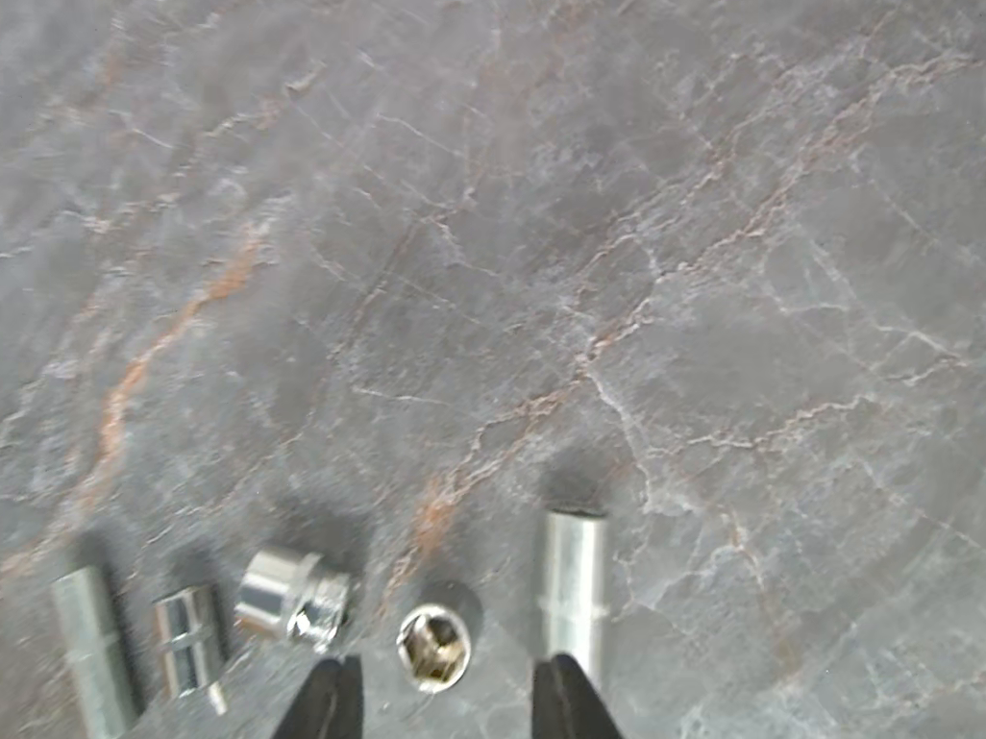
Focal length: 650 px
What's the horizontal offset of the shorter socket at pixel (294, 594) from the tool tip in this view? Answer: left: 4.2 centimeters
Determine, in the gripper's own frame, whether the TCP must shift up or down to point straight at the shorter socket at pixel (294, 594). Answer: down
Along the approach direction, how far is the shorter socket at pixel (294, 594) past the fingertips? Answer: about 6.3 centimeters
